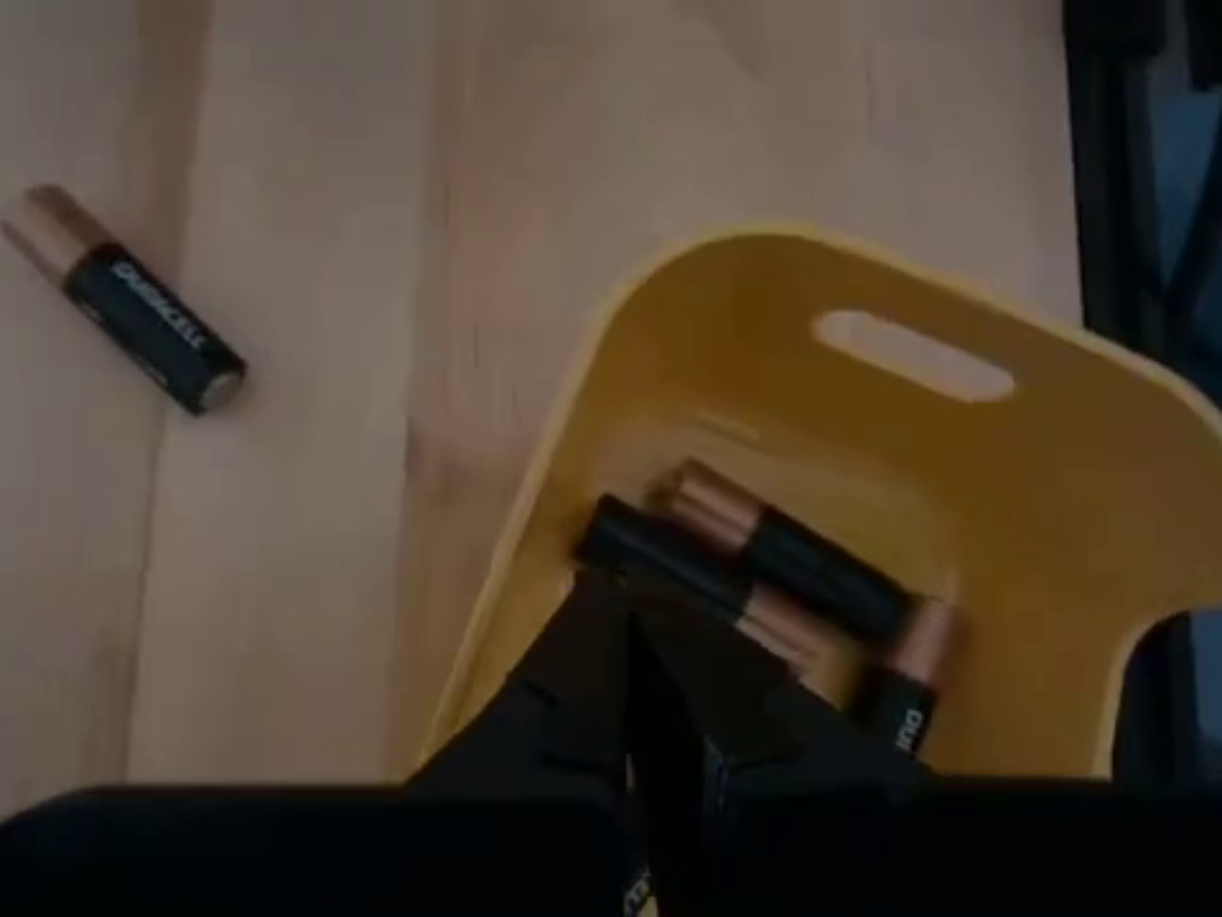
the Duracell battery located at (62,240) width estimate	1.3 cm
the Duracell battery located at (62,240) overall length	5.2 cm
